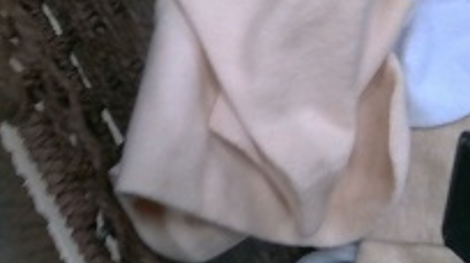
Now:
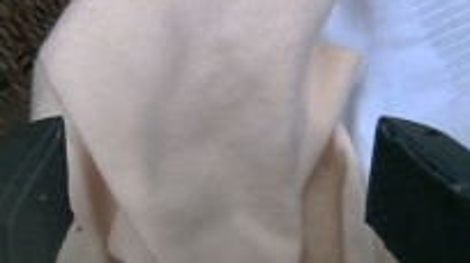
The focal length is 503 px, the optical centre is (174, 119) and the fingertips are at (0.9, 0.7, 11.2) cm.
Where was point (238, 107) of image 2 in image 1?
[320, 24]
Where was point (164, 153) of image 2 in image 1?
[261, 54]
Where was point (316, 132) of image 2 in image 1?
[375, 52]
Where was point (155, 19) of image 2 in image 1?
out of view
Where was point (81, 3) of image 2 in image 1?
out of view
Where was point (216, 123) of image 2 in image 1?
[302, 36]
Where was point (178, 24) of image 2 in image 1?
out of view
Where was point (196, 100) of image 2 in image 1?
[290, 15]
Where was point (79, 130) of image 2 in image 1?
[197, 32]
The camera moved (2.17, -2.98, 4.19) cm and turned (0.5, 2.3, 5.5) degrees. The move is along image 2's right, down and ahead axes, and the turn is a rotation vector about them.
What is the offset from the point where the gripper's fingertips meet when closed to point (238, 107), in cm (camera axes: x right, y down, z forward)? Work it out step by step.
In image 1: (320, 24)
Lens distortion: small
With the camera's turn undone = (320, 24) rotated by (-0.5, -2.3, -5.5) degrees = (289, 17)
Shift in y = 17 - 107 = -90 px
Pixels from centre = 17 - 119 = -102 px
Depth = (focal length × move down - pixels from centre × move ahead) / shift = (503 × (-2.98) - (-102) × 4.19) / (-90) = (-1498.94 - (-427.38)) / (-90) = -1071.56 / (-90) = 11.9 cm
Right of the camera = (x - centre x) × depth / focal length = (238 - 174) × 11.9 / 503 = 1.5 cm
Down from the camera = (y - centre y) × depth / focal length = (107 - 119) × 11.9 / 503 = -0.3 cm
From the fingertips = (right, down, depth) - fingertips = (1.5, -0.3, 11.9) - (0.9, 0.7, 11.2) = (0.6, -1.0, 0.7) cm
Between the fingers? maybe
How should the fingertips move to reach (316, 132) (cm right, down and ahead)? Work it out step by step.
In image 1: (375, 52)
Lens distortion: small
With the camera's turn undone = (375, 52) rotated by (-0.5, -2.3, -5.5) degrees = (345, 40)
Shift in y = 40 - 132 = -92 px
Pixels from centre = 40 - 119 = -79 px
Depth = (focal length × move down - pixels from centre × move ahead) / shift = (503 × (-2.98) - (-79) × 4.19) / (-92) = (-1498.94 - (-331.01)) / (-92) = -1167.93 / (-92) = 12.7 cm
Right of the camera = (x - centre x) × depth / focal length = (316 - 174) × 12.7 / 503 = 3.6 cm
Down from the camera = (y - centre y) × depth / focal length = (132 - 119) × 12.7 / 503 = 0.3 cm
From the fingertips = (right, down, depth) - fingertips = (3.6, 0.3, 12.7) - (0.9, 0.7, 11.2) = (2.7, -0.4, 1.5) cm
Between the fingers? maybe
